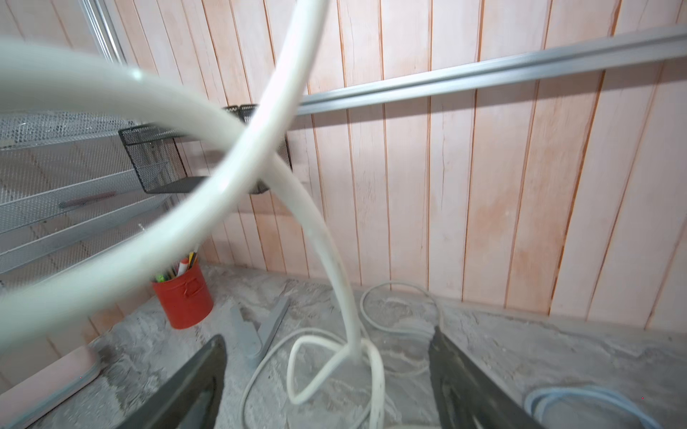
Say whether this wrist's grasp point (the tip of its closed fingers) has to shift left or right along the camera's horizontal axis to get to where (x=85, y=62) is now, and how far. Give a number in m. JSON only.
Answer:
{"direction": "left", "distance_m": 0.043}

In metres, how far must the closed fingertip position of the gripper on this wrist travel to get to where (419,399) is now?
0.33

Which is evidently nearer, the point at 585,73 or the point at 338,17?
the point at 585,73

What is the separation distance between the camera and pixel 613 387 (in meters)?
0.31

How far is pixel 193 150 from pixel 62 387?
0.49 m

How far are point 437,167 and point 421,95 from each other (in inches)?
4.87

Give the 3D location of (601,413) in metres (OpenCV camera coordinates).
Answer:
(0.324, 0.224, 0.285)

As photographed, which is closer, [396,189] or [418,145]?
[418,145]

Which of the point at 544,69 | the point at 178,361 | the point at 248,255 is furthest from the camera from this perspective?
the point at 248,255

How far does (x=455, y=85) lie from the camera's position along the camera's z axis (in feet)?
1.12

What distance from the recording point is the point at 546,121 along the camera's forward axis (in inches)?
13.71

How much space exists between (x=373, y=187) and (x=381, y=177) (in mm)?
25

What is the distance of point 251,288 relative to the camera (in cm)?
60.4

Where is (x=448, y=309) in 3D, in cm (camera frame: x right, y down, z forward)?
(22.5, 17.4, 45.4)

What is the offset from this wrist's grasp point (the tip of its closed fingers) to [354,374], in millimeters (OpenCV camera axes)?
(38, 187, 278)

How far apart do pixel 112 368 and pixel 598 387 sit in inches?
30.41

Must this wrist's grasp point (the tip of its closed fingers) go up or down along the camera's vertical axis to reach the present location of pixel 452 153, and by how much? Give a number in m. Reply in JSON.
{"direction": "up", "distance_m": 0.145}

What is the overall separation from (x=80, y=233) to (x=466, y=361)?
2.288ft

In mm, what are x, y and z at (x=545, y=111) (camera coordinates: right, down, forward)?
(311, -135, 345)

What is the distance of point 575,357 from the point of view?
34.7 cm

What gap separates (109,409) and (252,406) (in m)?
0.24

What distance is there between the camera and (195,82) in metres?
0.56

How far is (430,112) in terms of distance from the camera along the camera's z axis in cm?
40.5

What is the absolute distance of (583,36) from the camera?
0.31 meters

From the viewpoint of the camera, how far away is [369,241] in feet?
1.74

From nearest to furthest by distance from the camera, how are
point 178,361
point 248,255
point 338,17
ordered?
point 338,17, point 178,361, point 248,255
